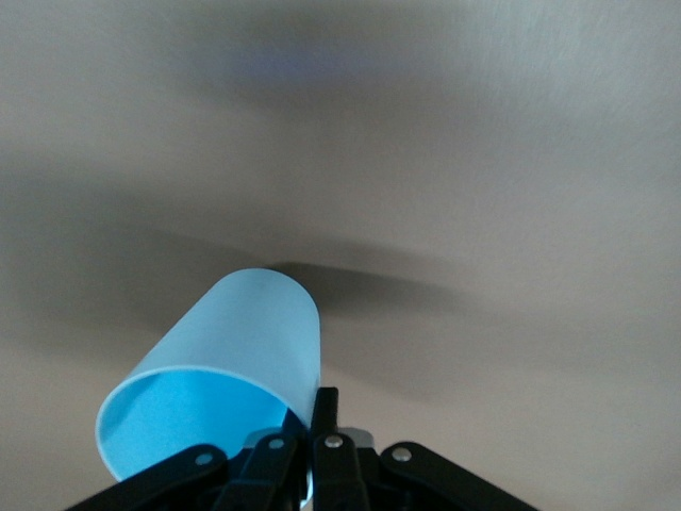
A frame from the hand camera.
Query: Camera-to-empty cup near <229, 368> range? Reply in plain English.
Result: I'd say 13.3 cm.
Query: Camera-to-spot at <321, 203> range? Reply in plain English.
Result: I'd say 18.8 cm.
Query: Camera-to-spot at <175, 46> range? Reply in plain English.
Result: I'd say 16.4 cm.
